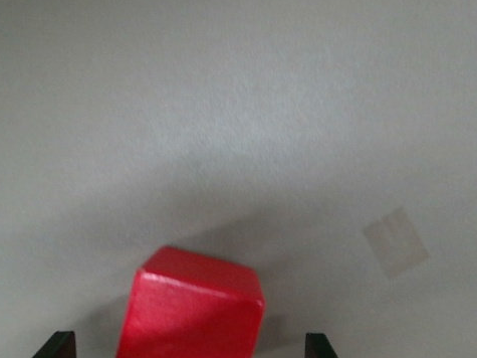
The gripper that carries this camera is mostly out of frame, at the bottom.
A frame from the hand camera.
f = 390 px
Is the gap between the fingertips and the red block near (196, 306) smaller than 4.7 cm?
Yep.

